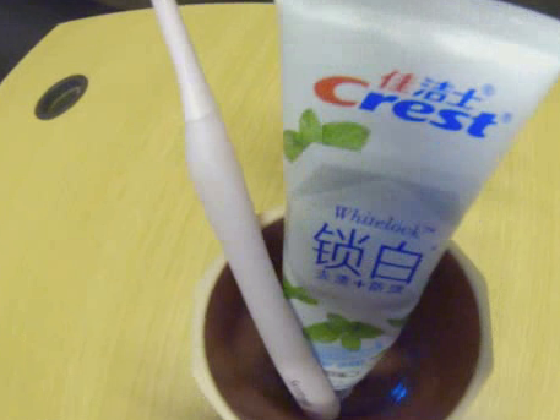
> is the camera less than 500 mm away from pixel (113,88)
Yes.
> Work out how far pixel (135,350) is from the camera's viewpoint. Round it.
8 in.
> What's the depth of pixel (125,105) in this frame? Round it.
12 in.
